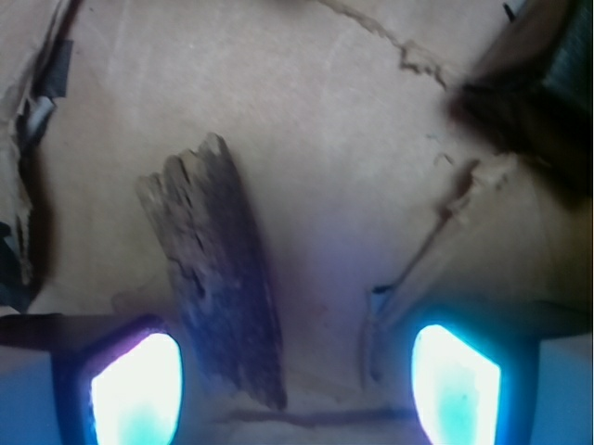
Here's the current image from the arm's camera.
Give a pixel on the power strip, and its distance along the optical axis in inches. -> I can't find the power strip in this picture.
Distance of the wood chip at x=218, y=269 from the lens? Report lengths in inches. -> 2.7in
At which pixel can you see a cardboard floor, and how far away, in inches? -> x=326, y=138, 2.9in
